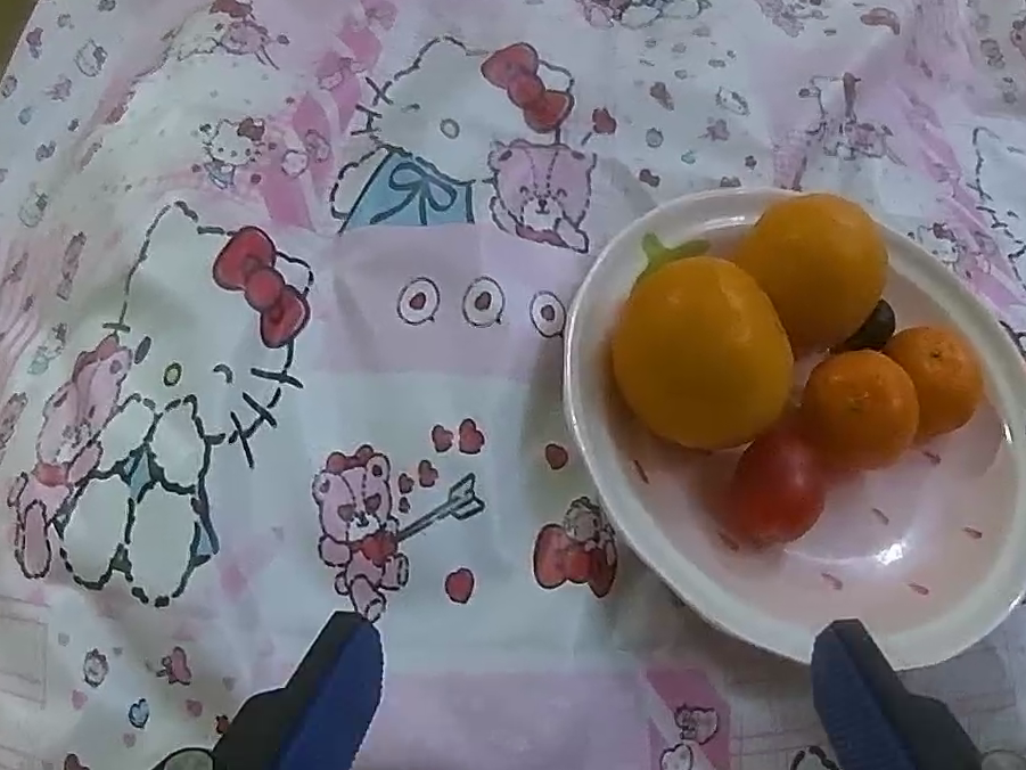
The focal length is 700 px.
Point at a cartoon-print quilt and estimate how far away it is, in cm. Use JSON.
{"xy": [339, 90], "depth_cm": 26.5}
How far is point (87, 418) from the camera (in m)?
0.182
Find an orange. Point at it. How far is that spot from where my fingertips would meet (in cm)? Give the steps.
Where the fingertips would meet: at (593, 627), depth ≈ 13.1 cm
Orange: at (700, 352), depth ≈ 20.4 cm
Forward = object depth - fingertip depth = 20.4 - 13.1 = 7.3 cm
Right of the fingertips ≈ 3.1 cm
Down from the fingertips ≈ -6.2 cm
Distance = sqrt(forward^2 + right^2 + down^2) = sqrt(7.3^2 + 3.1^2 + (-6.2)^2) = 10.1 cm
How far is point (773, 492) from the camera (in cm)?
22.0
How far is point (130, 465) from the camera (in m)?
0.175
